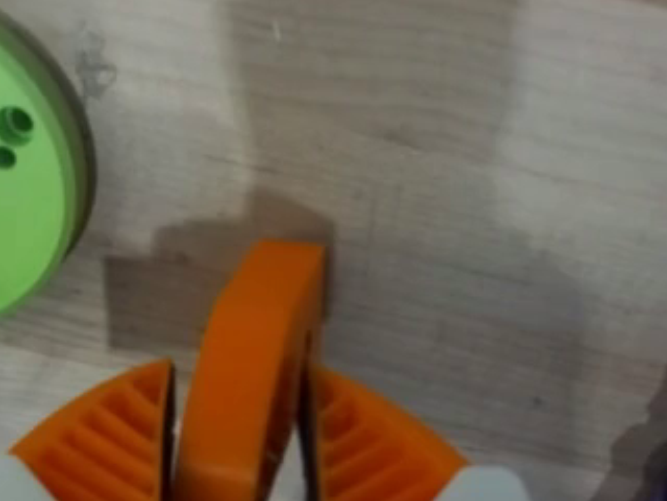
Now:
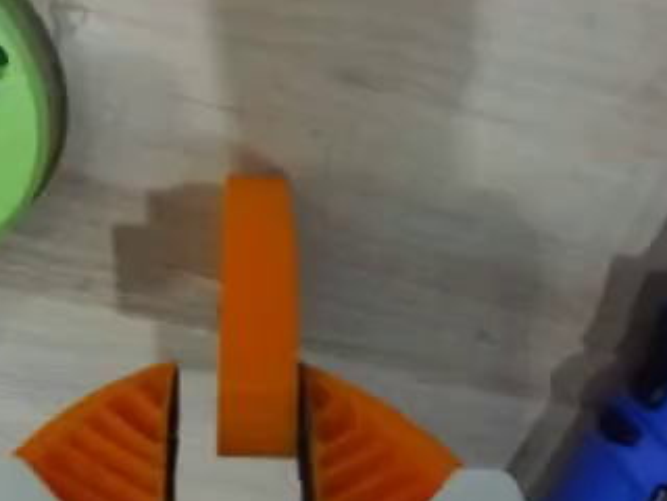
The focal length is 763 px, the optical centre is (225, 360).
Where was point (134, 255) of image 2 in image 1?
[162, 316]
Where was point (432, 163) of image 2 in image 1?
[483, 225]
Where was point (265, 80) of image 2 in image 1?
[304, 140]
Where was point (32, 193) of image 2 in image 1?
[58, 259]
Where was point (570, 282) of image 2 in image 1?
[634, 349]
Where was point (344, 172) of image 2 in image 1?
[388, 234]
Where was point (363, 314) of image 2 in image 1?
[407, 380]
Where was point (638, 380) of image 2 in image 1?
out of view
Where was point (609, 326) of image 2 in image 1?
out of view
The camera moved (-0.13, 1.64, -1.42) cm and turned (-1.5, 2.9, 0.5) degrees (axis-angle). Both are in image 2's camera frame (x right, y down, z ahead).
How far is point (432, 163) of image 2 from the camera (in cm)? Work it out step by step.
In image 1: (483, 225)
Lens distortion: small
Corrected for the turn = (483, 225) rotated by (1.5, -2.9, -0.5) degrees = (441, 205)
Shift in y = 205 - 163 = 42 px
Pixels from centre = 205 - 360 = -155 px
Depth = (focal length * move down - pixels from centre * move ahead) / shift = (763 * 1.64 - (-155) * (-1.42)) / 42 = (1251.32 - 220.1) / 42 = 1031.22 / 42 = 24.6 cm
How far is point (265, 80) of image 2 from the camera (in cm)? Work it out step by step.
In image 1: (304, 140)
Lens distortion: small
Corrected for the turn = (304, 140) rotated by (1.5, -2.9, -0.5) degrees = (264, 119)
Shift in y = 119 - 80 = 39 px
Pixels from centre = 119 - 360 = -241 px
Depth = (focal length * move down - pixels from centre * move ahead) / shift = (763 * 1.64 - (-241) * (-1.42)) / 39 = (1251.32 - 342.22) / 39 = 909.1 / 39 = 23.3 cm
